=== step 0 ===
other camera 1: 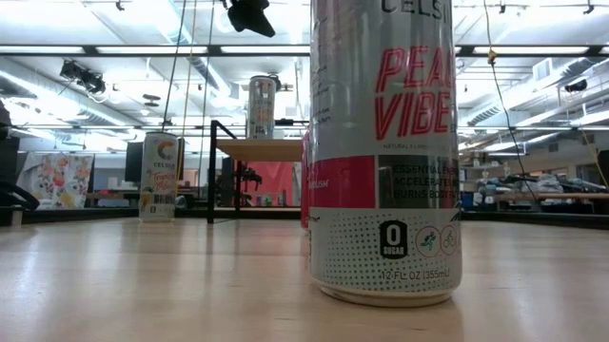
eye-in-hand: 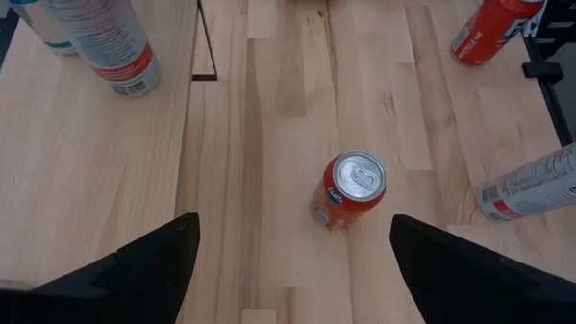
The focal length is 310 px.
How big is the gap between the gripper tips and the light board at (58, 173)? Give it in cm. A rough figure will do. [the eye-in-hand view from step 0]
27 cm
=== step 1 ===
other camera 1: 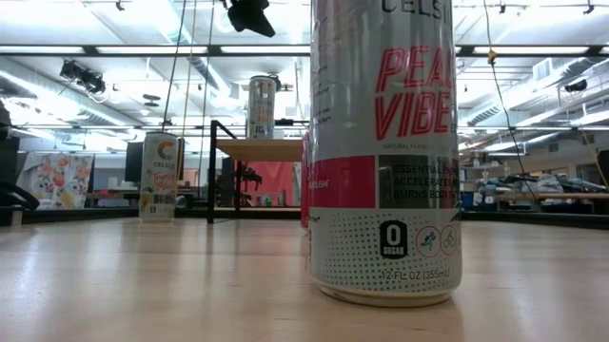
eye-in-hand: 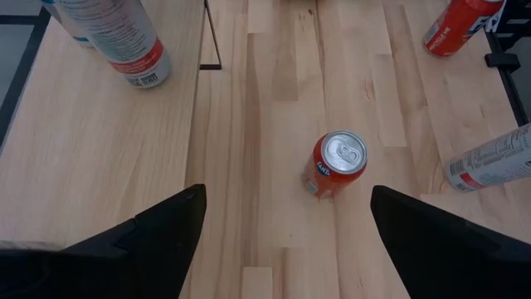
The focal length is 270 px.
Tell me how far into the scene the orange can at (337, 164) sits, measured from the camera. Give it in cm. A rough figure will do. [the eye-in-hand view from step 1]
31 cm
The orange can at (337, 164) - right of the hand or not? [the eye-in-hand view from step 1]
yes
